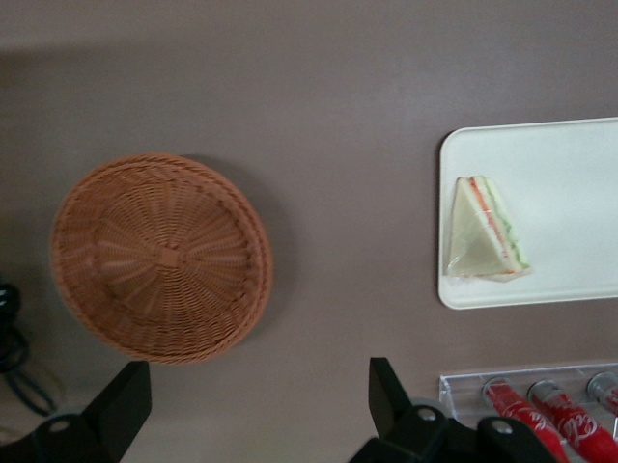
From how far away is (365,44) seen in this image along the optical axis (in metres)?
0.49

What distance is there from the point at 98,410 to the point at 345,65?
1.592 feet

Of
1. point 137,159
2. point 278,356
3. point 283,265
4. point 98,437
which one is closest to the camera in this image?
point 98,437

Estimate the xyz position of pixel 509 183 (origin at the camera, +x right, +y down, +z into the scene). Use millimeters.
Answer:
(283, -75, 533)

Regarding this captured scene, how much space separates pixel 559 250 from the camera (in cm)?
55.8

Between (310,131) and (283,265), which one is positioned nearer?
(310,131)

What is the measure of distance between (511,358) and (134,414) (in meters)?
0.62

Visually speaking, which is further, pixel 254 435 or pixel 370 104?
pixel 254 435

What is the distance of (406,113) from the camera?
1.668 ft

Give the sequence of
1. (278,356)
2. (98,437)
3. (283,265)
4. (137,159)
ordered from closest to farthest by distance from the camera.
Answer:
(98,437)
(137,159)
(283,265)
(278,356)

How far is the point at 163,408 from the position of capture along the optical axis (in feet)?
2.01

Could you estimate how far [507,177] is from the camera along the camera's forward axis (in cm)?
53.0

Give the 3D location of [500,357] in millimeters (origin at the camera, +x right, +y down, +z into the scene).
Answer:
(305, 196, 601)

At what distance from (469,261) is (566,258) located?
175 millimetres

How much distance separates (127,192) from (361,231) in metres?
0.33

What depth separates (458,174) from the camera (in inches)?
20.80

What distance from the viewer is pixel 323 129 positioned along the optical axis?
51.2cm

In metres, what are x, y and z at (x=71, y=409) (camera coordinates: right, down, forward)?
(-0.393, 0.284, 0.610)

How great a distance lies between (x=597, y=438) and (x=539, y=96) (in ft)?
1.52

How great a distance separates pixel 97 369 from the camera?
0.59m

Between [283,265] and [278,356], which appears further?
[278,356]

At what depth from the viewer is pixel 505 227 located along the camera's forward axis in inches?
19.04

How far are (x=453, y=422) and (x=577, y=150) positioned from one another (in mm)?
561
